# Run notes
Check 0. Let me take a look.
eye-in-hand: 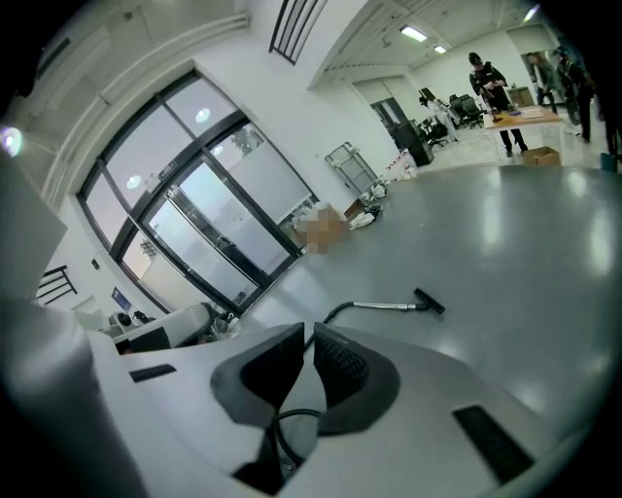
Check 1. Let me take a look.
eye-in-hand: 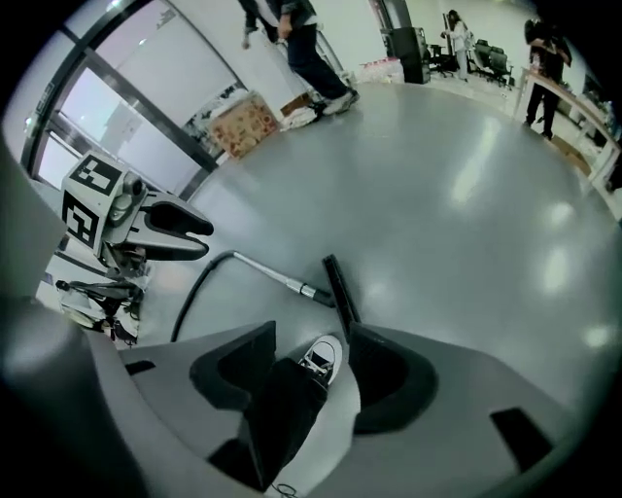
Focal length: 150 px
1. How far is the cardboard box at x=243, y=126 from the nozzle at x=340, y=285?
5.5 feet
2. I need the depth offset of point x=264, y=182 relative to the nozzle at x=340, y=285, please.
1.5 feet
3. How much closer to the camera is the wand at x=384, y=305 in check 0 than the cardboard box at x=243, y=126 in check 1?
0.6 feet
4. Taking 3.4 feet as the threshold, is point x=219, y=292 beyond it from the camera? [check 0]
yes
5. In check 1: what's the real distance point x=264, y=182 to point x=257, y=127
3.0 feet
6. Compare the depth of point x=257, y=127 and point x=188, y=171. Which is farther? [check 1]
point x=188, y=171
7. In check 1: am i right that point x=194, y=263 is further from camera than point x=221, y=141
no
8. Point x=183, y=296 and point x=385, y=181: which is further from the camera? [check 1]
point x=183, y=296
